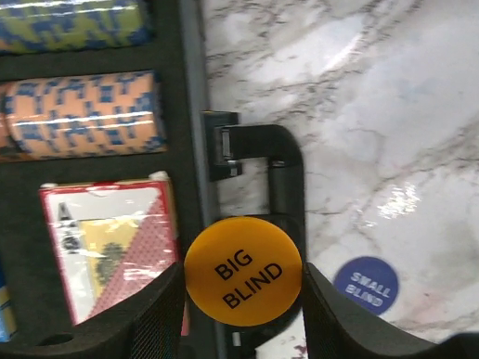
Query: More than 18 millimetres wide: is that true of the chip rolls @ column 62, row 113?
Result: yes
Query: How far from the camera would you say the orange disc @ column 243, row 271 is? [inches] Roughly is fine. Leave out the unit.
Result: 6
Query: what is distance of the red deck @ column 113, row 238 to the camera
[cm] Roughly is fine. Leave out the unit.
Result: 19
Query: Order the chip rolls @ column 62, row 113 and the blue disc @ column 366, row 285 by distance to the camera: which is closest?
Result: chip rolls
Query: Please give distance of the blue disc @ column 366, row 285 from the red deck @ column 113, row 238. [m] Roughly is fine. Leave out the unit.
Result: 0.17
